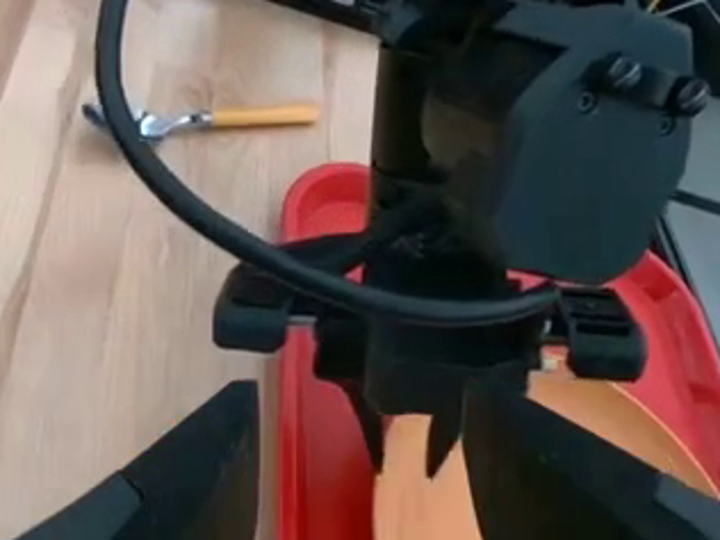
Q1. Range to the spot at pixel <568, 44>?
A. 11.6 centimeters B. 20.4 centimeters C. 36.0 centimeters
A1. B

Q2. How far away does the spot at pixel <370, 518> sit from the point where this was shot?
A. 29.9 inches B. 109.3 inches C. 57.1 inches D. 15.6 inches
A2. D

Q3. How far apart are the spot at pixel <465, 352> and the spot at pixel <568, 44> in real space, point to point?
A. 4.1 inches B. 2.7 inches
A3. A

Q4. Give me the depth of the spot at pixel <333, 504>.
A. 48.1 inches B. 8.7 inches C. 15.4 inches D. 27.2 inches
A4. C

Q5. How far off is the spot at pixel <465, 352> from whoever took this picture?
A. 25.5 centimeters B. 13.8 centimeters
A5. A

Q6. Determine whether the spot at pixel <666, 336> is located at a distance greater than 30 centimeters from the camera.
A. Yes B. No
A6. A

